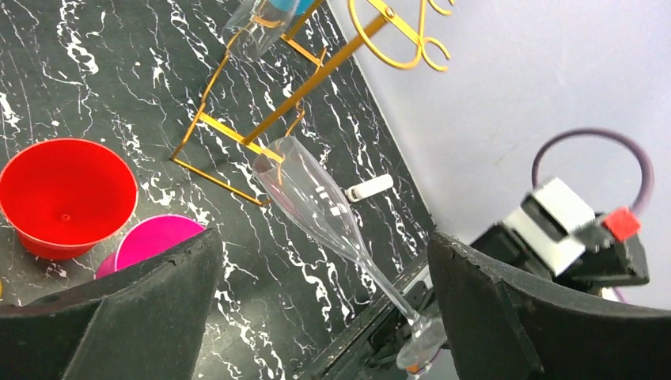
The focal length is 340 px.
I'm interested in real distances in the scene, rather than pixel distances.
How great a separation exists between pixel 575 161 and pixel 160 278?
2.384ft

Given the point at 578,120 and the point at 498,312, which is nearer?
the point at 498,312

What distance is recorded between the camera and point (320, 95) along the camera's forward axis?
68.9 cm

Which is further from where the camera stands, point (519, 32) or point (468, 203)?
point (468, 203)

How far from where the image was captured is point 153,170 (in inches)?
17.73

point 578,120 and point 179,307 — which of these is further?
point 578,120

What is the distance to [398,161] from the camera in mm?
798

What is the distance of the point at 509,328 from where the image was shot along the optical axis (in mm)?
82

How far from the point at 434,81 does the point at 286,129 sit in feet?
1.153

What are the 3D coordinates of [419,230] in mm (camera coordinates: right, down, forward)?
(207, 85, 783)

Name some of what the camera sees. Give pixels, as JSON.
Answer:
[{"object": "clear wine glass", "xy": [308, 198]}]

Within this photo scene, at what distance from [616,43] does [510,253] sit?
1.532ft

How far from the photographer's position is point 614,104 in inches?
21.53

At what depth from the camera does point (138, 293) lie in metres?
0.083

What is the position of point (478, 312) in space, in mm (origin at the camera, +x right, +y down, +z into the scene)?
(43, 34, 98)

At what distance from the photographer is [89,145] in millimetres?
266

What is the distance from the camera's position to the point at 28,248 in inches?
13.55

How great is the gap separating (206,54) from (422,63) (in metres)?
0.448
